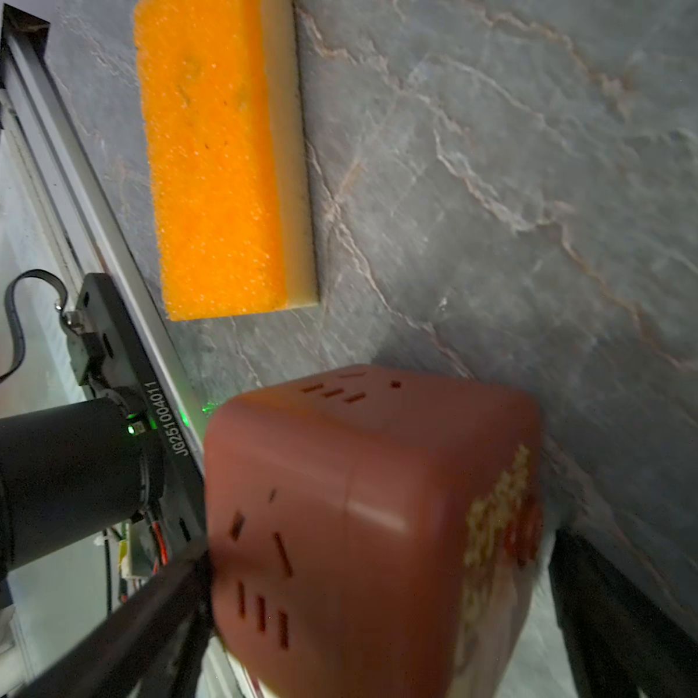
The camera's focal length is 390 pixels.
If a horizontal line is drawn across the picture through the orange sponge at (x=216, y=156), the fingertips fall below it.
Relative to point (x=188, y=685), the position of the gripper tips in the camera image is higher.
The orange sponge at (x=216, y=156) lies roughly 4.8 in from the fingertips.
